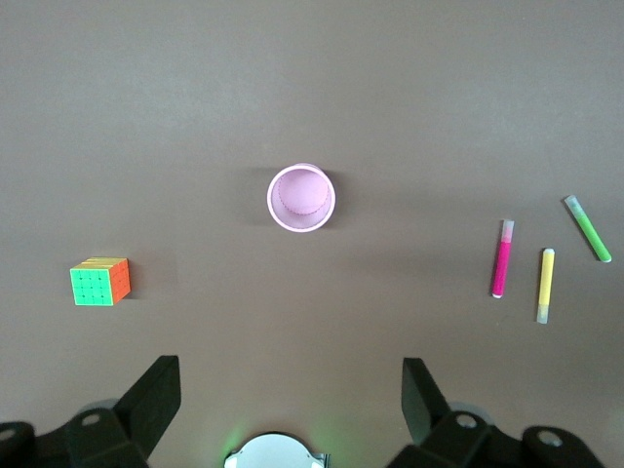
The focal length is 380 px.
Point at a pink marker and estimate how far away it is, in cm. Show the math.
Position in the image: (508, 224)
Edges: (496, 298), (509, 220)
Apparent size = sqrt((509 - 496)^2 + (298 - 220)^2) = 79 px
Real size: about 13.2 cm
Distance from the camera = focal length * real size / apparent size = 380 * 13.2 / 79 = 63.5 cm
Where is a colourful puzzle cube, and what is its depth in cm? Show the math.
Position in the image: (100, 280)
Edges: (100, 257), (100, 305)
Apparent size = 305 - 257 = 48 px
Real size: about 7.8 cm
Distance from the camera = focal length * real size / apparent size = 380 * 7.8 / 48 = 61.8 cm
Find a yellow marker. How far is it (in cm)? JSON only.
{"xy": [549, 253], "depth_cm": 61.3}
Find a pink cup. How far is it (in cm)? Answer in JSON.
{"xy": [299, 195], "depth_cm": 58.8}
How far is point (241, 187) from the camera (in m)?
0.590
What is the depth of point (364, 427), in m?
0.703
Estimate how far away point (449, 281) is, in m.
0.632
